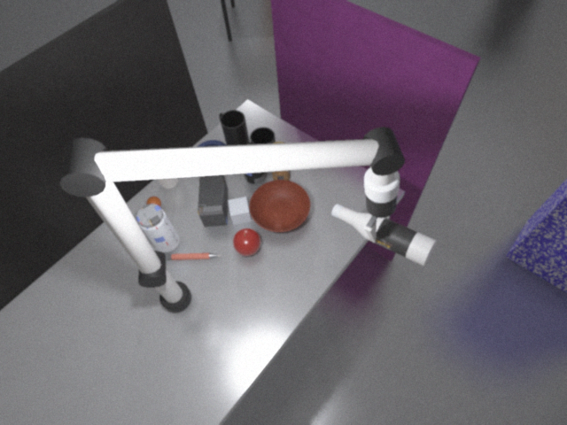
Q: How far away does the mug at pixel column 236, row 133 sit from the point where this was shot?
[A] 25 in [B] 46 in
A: B
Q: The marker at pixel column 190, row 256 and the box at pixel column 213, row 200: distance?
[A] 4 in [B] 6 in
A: B
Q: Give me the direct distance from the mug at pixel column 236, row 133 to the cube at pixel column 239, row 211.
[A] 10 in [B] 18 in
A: A
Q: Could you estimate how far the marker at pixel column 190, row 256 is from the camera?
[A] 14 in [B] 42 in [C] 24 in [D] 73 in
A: B
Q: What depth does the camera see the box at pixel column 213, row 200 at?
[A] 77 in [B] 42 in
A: B
